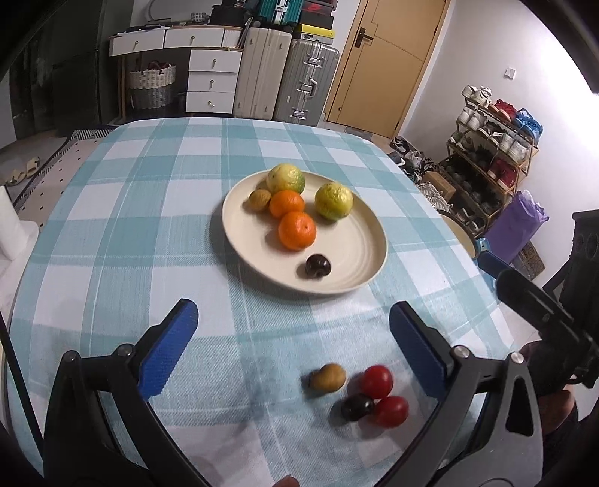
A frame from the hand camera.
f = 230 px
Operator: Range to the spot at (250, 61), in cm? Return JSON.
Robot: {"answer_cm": 118.6}
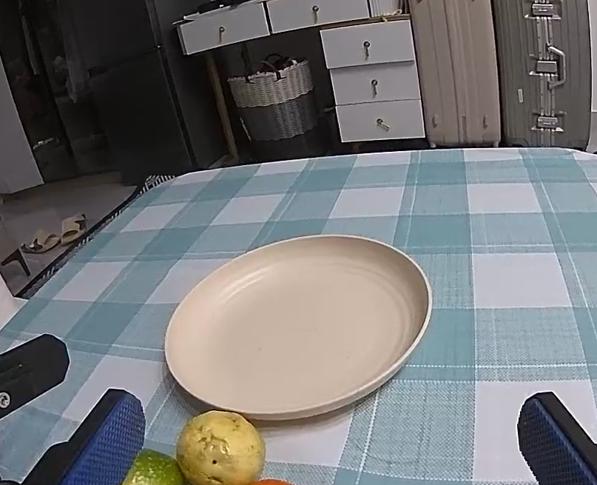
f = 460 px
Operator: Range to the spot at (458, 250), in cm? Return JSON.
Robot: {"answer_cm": 39.3}
